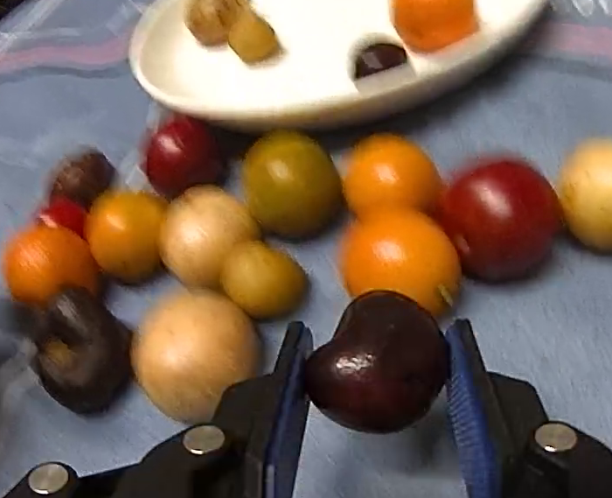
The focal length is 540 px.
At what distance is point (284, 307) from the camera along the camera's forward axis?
0.19 meters

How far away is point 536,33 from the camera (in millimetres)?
253

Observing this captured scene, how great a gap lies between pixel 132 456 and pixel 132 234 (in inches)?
3.48

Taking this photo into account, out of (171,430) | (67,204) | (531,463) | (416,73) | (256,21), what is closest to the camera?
(531,463)

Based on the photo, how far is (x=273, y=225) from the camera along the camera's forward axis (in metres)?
0.21

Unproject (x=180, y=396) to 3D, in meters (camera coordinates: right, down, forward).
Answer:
(-0.041, 0.048, 0.168)

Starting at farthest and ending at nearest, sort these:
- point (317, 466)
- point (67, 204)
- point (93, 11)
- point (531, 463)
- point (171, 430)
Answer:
point (93, 11), point (67, 204), point (171, 430), point (317, 466), point (531, 463)

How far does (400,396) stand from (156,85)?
0.23 metres

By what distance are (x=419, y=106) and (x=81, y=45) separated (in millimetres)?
335

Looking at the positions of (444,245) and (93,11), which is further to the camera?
(93,11)

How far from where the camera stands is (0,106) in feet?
1.34

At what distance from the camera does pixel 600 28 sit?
0.24 meters

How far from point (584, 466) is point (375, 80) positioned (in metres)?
0.20

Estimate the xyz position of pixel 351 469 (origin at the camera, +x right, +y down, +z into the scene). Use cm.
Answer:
(1.2, 6.8, 15.7)

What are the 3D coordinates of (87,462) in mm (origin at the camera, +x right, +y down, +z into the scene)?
(-85, 82, 183)

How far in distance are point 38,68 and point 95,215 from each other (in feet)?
0.95

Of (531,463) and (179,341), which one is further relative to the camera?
(179,341)

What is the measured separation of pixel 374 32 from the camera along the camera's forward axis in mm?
293

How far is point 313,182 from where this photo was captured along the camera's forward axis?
0.20 m

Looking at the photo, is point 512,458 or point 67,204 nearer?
point 512,458

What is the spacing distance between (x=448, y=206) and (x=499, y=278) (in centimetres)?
3.2

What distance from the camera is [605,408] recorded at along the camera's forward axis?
0.462 feet

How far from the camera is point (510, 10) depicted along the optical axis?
262 mm
